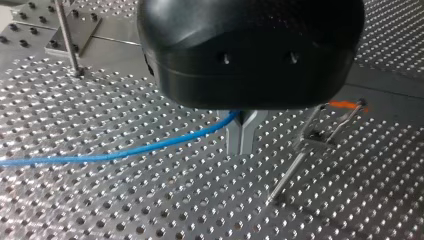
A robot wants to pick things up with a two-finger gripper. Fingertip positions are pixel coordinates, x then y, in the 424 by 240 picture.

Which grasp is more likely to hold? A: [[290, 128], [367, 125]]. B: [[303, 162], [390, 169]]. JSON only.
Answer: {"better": "A", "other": "misses"}

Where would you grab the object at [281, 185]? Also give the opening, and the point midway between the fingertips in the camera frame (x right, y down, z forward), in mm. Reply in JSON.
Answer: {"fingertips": [[300, 112], [347, 143]], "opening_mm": 43, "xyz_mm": [89, 0, 249]}

